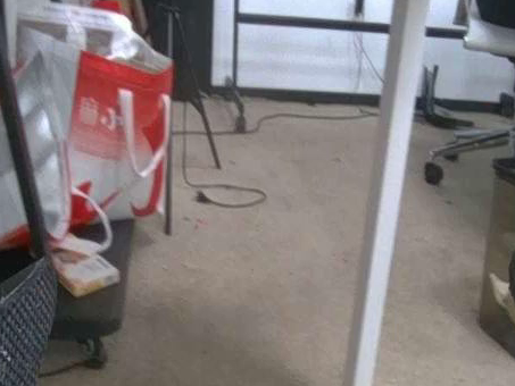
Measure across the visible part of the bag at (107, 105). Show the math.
True size ≈ 23.3 cm
Opposite edges: (62, 120), (171, 85)
Size in pixels = √((171 − 62)² + (120 − 85)²) = 114 px
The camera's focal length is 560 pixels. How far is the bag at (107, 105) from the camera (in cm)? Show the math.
Depth = focal length × true size ÷ size in pixels = 560 × 23.3 ÷ 114 = 114.5 cm
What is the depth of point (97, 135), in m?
1.12
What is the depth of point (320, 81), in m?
2.91
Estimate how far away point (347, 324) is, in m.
1.18
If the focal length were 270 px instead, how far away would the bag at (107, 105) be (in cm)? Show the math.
Depth = focal length × true size ÷ size in pixels = 270 × 23.3 ÷ 114 = 55.2 cm
